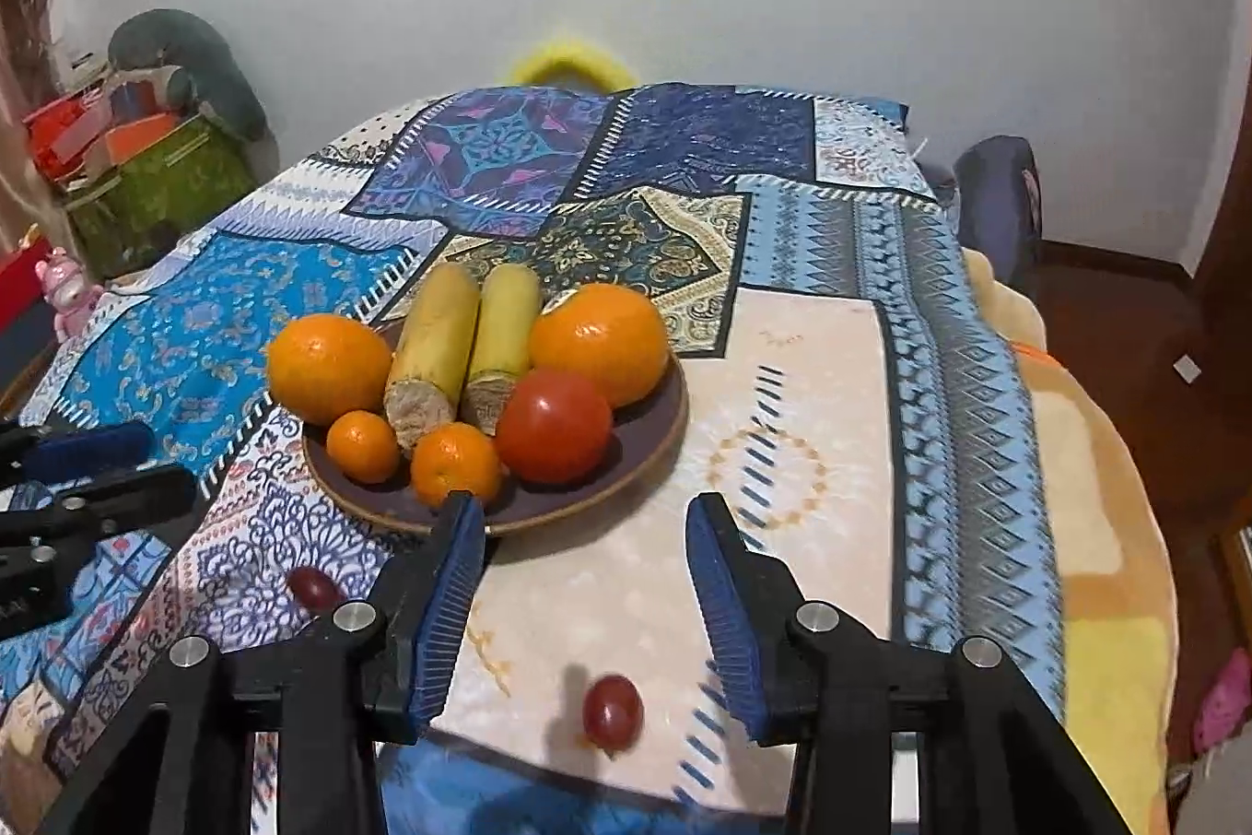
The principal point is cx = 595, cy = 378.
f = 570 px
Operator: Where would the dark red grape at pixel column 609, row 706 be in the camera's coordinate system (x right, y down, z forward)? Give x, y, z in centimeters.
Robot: (1.0, 11.2, 16.7)
